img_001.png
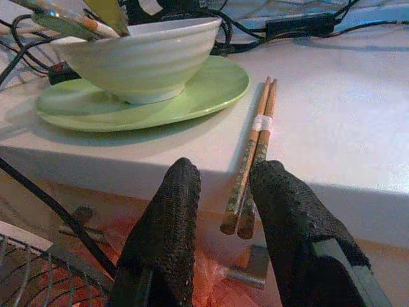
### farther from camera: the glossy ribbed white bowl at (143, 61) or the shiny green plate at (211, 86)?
the shiny green plate

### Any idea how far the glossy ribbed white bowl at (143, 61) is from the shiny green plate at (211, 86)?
10.2 cm

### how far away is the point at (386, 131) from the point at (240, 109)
11.5 cm

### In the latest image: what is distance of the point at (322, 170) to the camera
15.3 cm

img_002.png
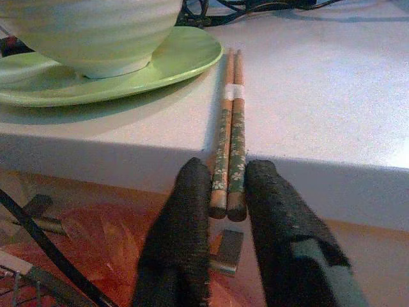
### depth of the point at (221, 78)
21.7 cm

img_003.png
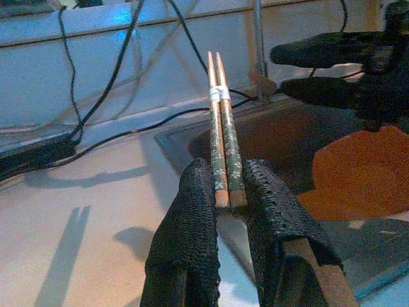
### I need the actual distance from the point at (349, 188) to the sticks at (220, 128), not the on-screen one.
46.0 cm

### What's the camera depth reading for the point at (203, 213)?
6.8 cm

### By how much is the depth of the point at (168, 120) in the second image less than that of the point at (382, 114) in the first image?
3.9 cm

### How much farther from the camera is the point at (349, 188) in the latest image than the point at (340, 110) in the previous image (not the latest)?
33.6 cm

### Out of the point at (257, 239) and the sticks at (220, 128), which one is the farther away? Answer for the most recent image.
the sticks at (220, 128)

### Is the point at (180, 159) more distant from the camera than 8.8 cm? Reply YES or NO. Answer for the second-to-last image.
YES

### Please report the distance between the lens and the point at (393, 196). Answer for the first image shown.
13.2 cm

